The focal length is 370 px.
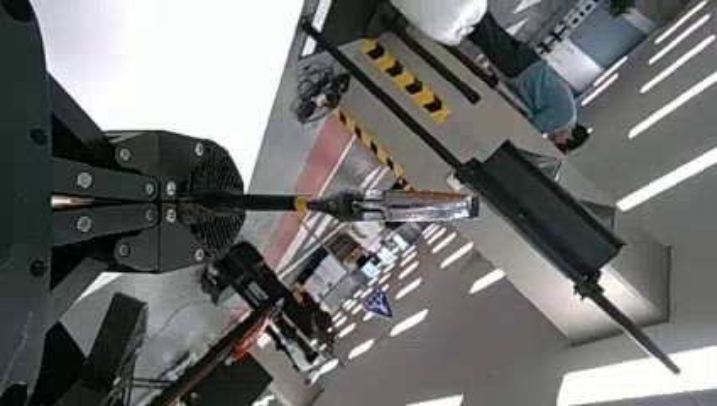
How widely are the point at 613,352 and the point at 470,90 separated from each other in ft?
6.520

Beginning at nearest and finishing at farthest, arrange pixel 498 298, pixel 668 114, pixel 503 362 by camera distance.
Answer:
pixel 503 362, pixel 498 298, pixel 668 114

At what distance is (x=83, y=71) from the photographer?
1.203ft

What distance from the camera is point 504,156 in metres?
1.752

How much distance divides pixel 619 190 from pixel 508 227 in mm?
2743

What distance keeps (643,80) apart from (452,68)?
7.583 m

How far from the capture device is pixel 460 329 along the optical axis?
185.87 inches

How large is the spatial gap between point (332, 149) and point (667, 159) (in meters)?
3.773

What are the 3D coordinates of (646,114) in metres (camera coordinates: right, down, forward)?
(4.669, -1.415, 5.886)

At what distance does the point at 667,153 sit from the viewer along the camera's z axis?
4202 mm

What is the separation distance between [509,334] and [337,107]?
2.831 m

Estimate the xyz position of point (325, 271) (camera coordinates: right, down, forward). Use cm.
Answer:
(-86.2, 182.9, 956.9)

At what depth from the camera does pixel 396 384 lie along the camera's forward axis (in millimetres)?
4820

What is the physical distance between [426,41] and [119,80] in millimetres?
2621

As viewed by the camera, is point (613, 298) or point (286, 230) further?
point (286, 230)

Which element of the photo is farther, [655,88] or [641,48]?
[641,48]

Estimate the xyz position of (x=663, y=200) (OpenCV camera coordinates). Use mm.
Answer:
(2873, -9, 3421)

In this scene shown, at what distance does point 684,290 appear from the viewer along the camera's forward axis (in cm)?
239.4

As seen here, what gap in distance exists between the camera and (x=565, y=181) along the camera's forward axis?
2.645m

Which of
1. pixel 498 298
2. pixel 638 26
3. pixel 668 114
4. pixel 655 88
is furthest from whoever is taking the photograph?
pixel 638 26

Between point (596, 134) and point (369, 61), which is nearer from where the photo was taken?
point (369, 61)

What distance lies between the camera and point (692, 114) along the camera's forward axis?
452.9 centimetres

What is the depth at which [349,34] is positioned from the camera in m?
2.359
